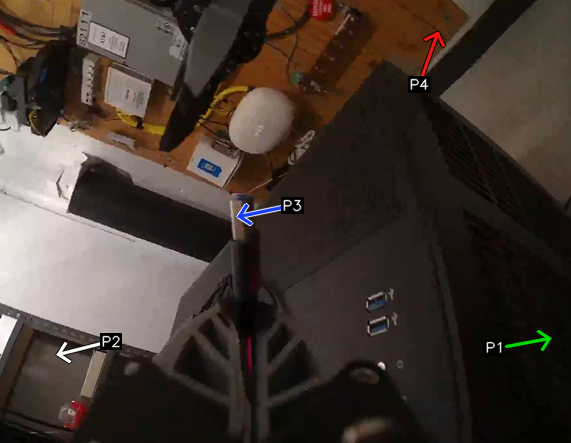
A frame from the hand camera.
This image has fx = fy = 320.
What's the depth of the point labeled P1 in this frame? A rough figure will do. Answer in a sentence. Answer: The point labeled P1 has a depth from the camera of 17 cm.
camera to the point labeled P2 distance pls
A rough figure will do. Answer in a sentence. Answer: The camera sees the point labeled P2 at a depth of 130 cm.
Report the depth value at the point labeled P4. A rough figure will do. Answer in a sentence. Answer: In this image, the depth of the point labeled P4 is roughly 101 cm.
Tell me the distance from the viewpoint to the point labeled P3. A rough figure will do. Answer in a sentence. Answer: Along the camera's viewing axis, the point labeled P3 is 11 cm out.
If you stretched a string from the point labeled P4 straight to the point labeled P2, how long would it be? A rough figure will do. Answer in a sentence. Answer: distance from the point labeled P4 to the point labeled P2 is roughly 206 cm
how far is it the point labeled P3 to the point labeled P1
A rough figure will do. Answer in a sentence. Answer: The Euclidean distance from the point labeled P3 to the point labeled P1 measures 19 cm.
